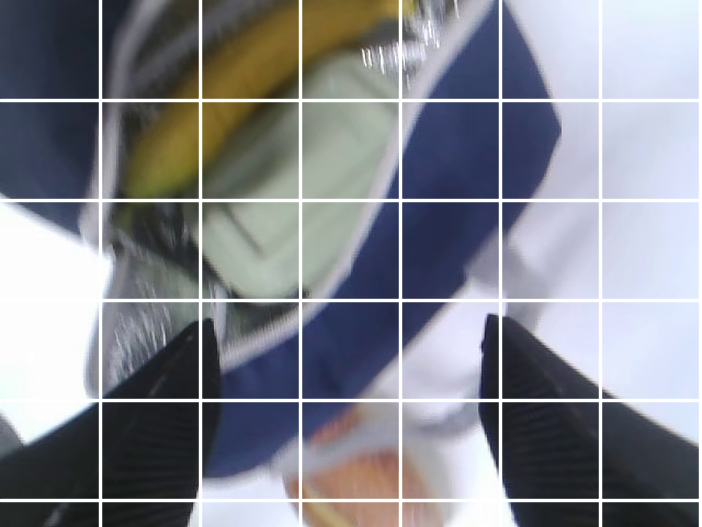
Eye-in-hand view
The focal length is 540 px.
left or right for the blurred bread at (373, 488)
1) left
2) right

2

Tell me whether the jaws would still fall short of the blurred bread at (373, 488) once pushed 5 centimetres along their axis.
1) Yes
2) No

1

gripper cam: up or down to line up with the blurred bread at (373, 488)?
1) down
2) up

1

